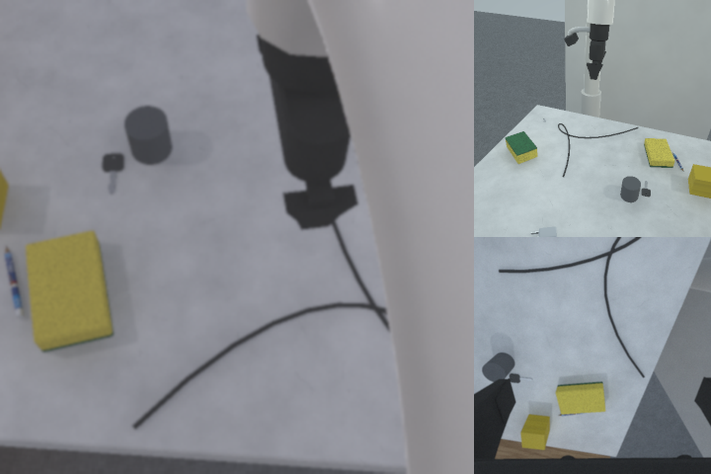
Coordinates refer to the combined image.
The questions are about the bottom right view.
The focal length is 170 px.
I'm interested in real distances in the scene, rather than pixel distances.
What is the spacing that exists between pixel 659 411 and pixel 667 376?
573 mm

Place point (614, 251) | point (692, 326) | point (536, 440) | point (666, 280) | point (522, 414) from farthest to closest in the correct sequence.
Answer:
point (692, 326), point (522, 414), point (536, 440), point (666, 280), point (614, 251)

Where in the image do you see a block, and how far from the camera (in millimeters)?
(535,432), 413 millimeters

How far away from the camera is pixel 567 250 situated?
0.929 feet

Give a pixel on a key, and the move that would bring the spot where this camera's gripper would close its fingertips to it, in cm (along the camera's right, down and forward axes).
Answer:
(518,378), offset (-18.8, 3.6, 30.3)

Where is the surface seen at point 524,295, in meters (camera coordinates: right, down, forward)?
(-0.130, -0.114, 0.317)

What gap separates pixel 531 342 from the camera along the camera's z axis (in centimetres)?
36.1

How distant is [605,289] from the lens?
1.004ft

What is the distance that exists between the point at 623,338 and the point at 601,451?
14.71 inches

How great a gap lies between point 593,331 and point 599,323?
0.021 metres

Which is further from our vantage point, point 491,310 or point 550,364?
point 550,364

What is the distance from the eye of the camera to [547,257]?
11.34 inches

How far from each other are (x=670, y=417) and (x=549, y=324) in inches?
56.48

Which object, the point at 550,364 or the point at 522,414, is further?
the point at 522,414

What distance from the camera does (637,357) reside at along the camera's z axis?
1.231ft

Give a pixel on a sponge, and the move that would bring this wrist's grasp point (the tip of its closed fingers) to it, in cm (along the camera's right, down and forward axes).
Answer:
(580, 397), offset (-3.5, 7.8, 29.4)

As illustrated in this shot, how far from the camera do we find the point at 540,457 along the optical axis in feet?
1.901

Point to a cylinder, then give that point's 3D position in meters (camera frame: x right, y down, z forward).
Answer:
(498, 367), at (-0.191, 0.023, 0.335)

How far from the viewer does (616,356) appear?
1.229 ft

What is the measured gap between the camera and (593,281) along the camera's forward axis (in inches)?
12.02

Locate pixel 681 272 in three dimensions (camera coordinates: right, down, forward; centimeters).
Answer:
(15.4, -14.4, 29.8)
